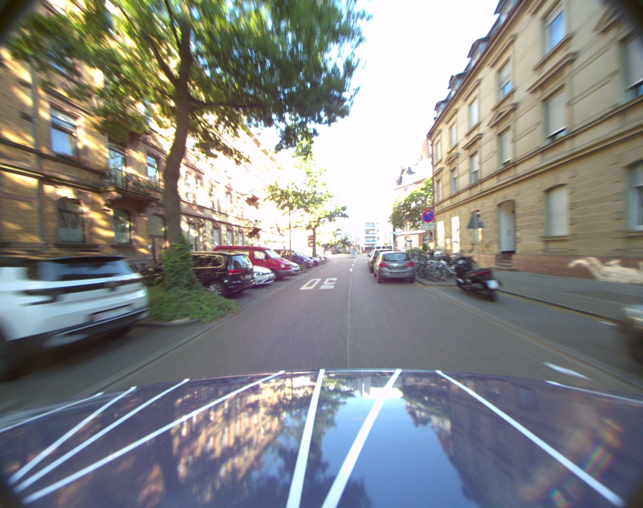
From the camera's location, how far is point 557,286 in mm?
7788

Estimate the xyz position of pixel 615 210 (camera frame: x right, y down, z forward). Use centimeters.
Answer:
(927, -147, 716)

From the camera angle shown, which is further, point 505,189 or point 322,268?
point 322,268

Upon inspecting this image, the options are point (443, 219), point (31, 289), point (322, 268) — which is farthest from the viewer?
point (322, 268)

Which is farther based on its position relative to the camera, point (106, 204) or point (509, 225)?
point (509, 225)

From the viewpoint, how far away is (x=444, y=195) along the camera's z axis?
19.5 meters

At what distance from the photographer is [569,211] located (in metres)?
8.61

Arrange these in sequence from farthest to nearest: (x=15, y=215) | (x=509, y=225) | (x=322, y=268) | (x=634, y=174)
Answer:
(x=322, y=268) → (x=509, y=225) → (x=15, y=215) → (x=634, y=174)

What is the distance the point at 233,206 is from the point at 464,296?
22.1m

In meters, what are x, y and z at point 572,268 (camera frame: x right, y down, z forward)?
(9.35, 0.45, 8.44)

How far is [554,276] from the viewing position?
913 centimetres

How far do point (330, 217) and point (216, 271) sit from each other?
2076 centimetres

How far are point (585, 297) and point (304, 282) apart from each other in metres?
10.6

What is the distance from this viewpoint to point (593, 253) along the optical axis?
786 centimetres

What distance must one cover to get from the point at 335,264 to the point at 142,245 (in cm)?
2064

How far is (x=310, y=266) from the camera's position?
804 inches

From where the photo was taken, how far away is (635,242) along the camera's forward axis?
6737mm

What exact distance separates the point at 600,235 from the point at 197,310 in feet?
41.8

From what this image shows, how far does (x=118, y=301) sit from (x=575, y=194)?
13919 millimetres

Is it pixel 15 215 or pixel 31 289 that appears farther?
pixel 15 215

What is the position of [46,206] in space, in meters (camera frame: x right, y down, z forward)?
(-10.71, -1.92, 8.74)

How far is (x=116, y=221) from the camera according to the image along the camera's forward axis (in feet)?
37.9

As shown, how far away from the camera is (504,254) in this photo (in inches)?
508
